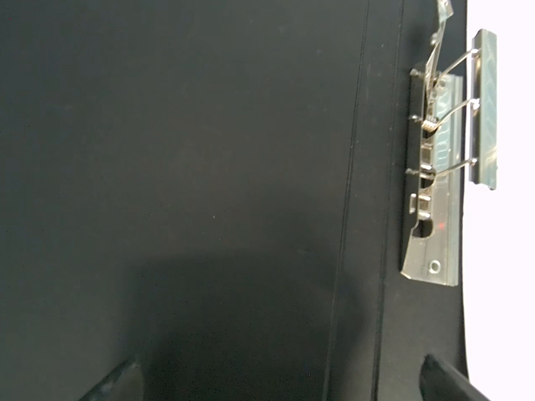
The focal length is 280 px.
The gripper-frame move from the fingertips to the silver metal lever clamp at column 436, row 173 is 7.5 cm right, 4.0 cm up and 6.1 cm forward.
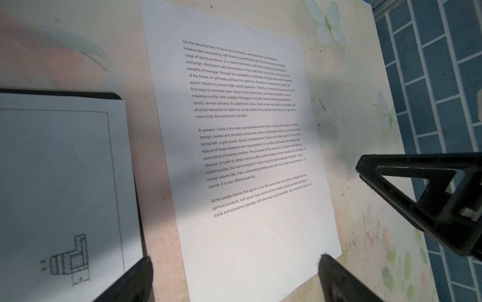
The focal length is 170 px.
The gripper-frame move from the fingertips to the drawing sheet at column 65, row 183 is 11.1 cm left, 2.7 cm up and 3.4 cm forward.
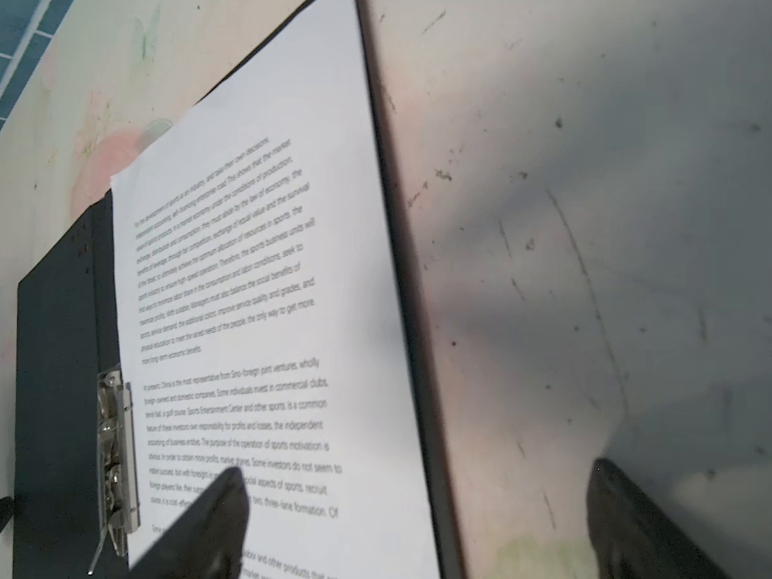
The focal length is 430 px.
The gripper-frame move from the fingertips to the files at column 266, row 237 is 5.7 cm left, 0.9 cm up and 9.6 cm forward.
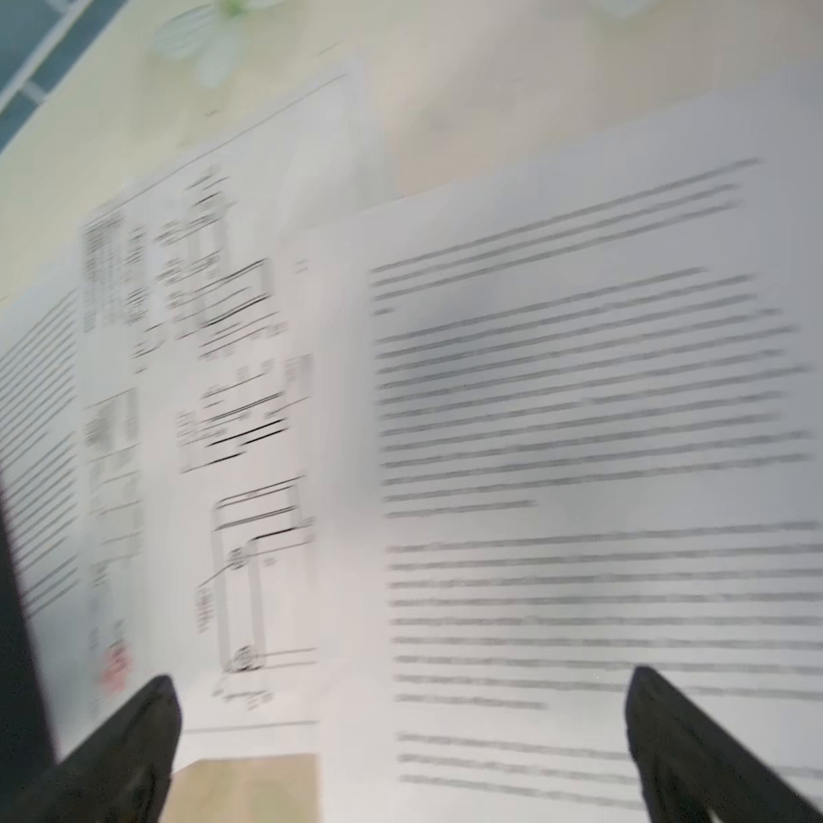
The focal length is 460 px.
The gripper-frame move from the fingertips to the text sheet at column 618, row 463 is 8.0 cm right, 0.5 cm up and 7.7 cm forward.
